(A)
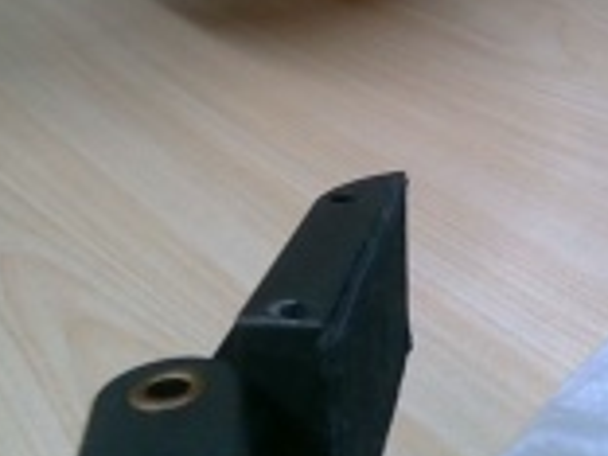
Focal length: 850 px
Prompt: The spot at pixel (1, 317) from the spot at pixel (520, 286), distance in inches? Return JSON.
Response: {"answer_in": 5.7}

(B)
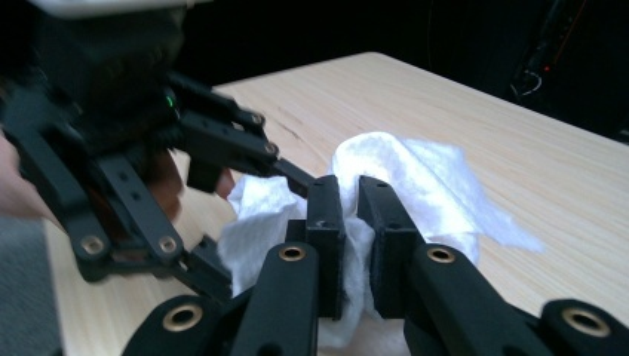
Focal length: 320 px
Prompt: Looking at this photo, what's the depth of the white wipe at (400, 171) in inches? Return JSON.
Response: {"answer_in": 4.0}

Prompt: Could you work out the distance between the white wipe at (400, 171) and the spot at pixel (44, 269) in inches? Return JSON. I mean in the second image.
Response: {"answer_in": 51.1}

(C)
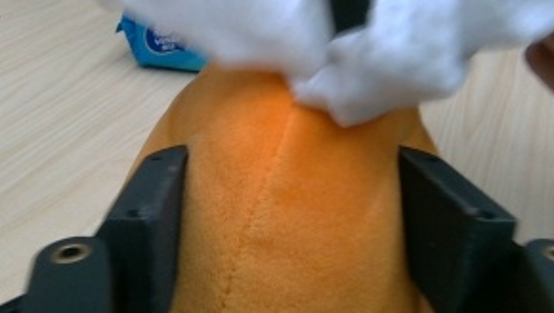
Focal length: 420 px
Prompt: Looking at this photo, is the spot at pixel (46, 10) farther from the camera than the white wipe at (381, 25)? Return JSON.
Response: {"answer": true}

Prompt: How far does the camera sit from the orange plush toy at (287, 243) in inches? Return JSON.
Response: {"answer_in": 3.0}

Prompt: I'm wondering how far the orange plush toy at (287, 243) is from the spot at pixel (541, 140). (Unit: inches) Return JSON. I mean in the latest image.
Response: {"answer_in": 10.7}

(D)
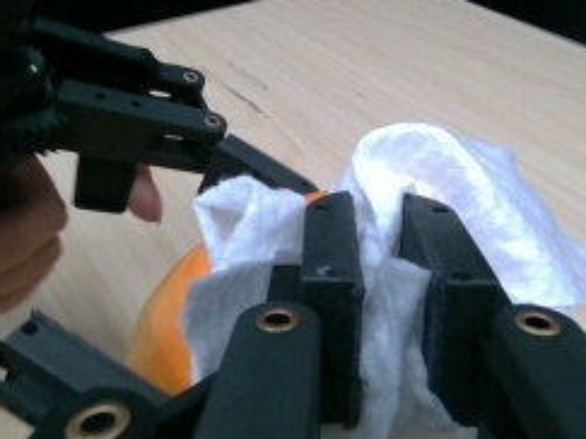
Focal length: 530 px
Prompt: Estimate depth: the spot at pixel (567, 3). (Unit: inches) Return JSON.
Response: {"answer_in": 58.3}

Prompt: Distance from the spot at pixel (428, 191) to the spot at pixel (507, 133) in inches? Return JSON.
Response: {"answer_in": 11.9}

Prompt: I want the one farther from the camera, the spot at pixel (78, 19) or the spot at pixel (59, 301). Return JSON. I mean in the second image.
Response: {"answer": "spot at pixel (59, 301)"}

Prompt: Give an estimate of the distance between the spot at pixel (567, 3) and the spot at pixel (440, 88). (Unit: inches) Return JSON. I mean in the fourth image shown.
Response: {"answer_in": 53.8}

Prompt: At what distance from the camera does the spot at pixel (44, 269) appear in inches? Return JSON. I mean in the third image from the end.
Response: {"answer_in": 39.8}

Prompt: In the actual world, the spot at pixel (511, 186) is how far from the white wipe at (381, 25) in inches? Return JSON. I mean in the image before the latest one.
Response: {"answer_in": 8.3}

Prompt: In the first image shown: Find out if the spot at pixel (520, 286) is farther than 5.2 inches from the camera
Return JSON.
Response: {"answer": true}

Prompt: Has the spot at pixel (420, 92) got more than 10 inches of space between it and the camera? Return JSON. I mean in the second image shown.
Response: {"answer": true}

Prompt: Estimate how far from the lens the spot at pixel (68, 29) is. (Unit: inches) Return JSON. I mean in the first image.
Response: {"answer_in": 14.7}

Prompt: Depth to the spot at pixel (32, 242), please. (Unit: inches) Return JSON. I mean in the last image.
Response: {"answer_in": 6.7}

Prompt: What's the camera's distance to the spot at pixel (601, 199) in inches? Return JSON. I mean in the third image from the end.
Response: {"answer_in": 12.8}

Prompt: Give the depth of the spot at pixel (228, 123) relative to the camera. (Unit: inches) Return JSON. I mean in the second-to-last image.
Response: {"answer_in": 3.5}

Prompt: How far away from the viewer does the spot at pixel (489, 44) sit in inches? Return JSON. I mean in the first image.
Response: {"answer_in": 11.3}

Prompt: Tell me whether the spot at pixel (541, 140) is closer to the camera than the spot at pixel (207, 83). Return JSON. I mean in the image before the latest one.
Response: {"answer": false}

